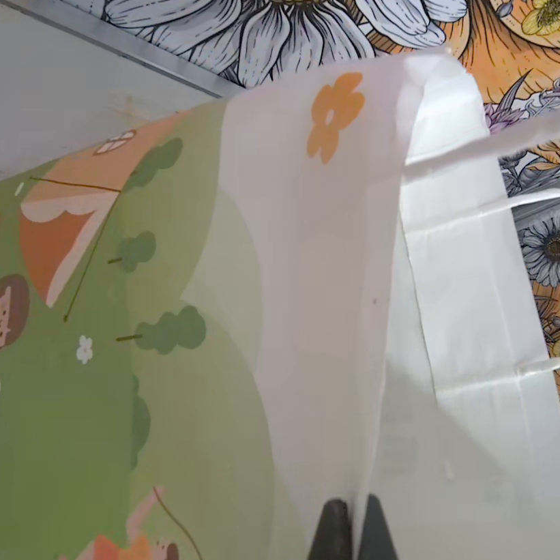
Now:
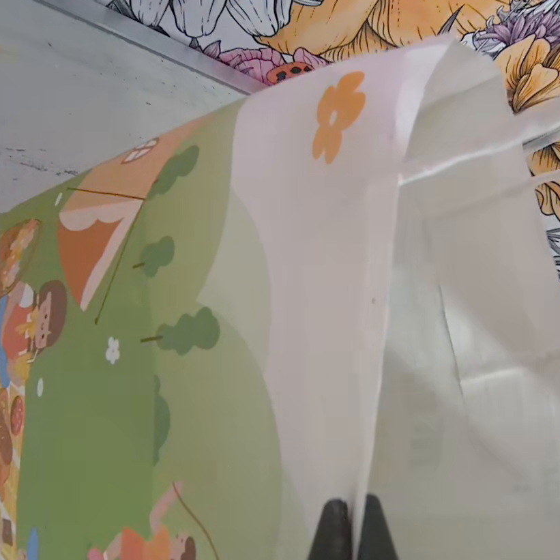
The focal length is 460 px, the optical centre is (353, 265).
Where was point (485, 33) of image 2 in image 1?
[552, 92]
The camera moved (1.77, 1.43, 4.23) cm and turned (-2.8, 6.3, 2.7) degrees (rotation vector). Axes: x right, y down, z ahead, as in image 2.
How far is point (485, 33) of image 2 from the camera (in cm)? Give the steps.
Same point in image 1: (552, 92)
Lens distortion: small, but non-square pixels can throw off triangulation
Depth by eye ≈ 51.6 cm
